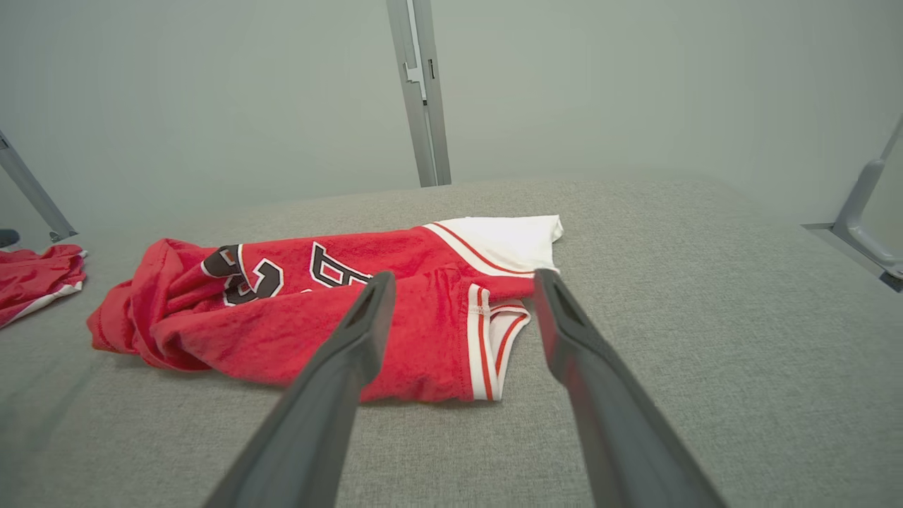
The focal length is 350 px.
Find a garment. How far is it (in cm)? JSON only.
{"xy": [295, 311], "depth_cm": 23.6}
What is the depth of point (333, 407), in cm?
6.6
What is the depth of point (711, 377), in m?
0.215
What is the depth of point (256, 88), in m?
0.702
